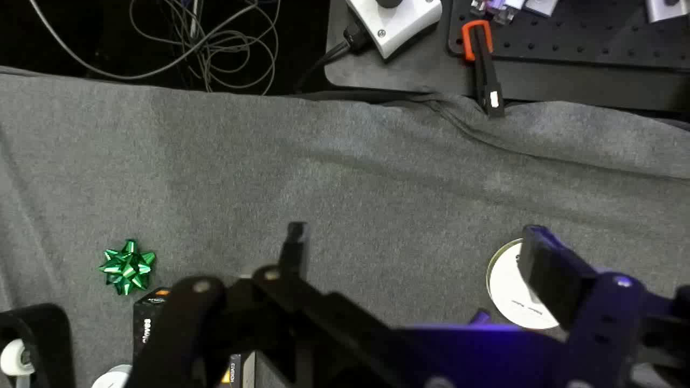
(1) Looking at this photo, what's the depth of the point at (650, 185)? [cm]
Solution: 43.1 cm
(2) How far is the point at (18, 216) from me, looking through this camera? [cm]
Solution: 52.3 cm
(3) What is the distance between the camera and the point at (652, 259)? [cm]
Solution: 44.0 cm
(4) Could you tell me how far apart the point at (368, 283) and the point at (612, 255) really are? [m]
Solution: 0.276 m
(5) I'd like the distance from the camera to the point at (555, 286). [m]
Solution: 0.136 m
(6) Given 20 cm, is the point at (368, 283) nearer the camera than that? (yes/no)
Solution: No
